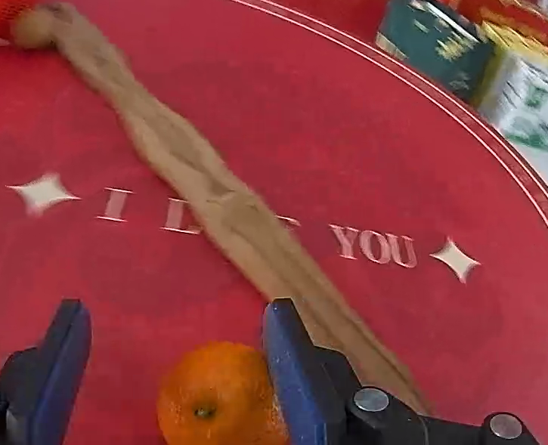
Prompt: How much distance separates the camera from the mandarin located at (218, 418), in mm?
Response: Maybe 105 millimetres.

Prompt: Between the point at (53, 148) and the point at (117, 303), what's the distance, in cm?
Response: About 8.9 centimetres apart.

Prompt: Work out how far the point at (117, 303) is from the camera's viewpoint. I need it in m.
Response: About 0.154 metres from the camera.

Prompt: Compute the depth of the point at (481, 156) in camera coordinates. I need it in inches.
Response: The camera is 11.3 inches from the point at (481, 156).

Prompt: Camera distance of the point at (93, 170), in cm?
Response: The camera is 19.3 centimetres from the point at (93, 170).

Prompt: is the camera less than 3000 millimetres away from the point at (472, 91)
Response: Yes

